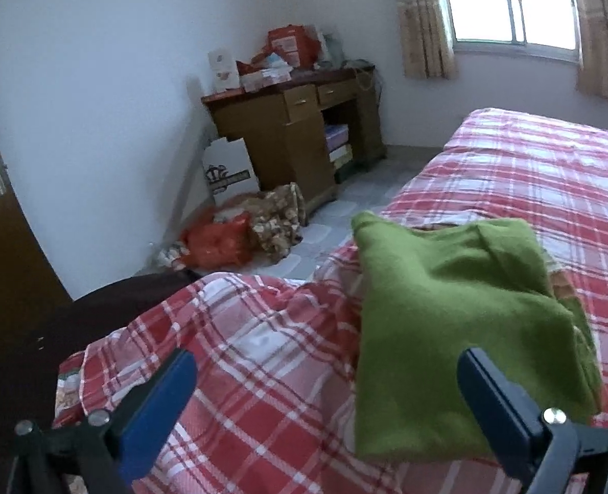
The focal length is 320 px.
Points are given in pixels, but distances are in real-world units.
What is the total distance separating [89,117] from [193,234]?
0.861 metres

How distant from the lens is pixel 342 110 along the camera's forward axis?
2065mm

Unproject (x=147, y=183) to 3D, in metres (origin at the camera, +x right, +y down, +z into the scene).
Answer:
(-0.837, -0.346, 1.504)

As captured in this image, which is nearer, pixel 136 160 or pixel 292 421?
pixel 292 421

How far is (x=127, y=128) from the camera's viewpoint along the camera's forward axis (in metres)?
1.341

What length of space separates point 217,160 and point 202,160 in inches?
3.97

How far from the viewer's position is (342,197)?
194.7 cm

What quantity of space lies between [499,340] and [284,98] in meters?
1.493

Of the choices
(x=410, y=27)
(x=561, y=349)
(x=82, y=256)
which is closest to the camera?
(x=561, y=349)

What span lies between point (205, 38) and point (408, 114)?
5.107 ft

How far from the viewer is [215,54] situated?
146.8 cm

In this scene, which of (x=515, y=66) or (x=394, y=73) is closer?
(x=515, y=66)

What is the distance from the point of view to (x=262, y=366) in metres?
0.266

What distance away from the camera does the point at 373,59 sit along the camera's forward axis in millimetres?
2048

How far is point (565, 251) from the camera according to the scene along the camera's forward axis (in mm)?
309

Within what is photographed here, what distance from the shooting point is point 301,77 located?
148.9 centimetres

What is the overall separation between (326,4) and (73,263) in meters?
2.491

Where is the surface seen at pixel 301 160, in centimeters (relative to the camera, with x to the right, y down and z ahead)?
(-1.6, -46.9, 164.7)

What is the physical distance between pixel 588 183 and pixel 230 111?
168.5 centimetres

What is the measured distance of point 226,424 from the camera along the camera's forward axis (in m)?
0.221

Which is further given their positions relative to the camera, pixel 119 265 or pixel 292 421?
pixel 119 265

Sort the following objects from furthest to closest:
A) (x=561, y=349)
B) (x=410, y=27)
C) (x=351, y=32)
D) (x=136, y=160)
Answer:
(x=351, y=32), (x=410, y=27), (x=136, y=160), (x=561, y=349)

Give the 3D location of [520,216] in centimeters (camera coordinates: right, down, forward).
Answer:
(32.6, -5.1, 39.0)
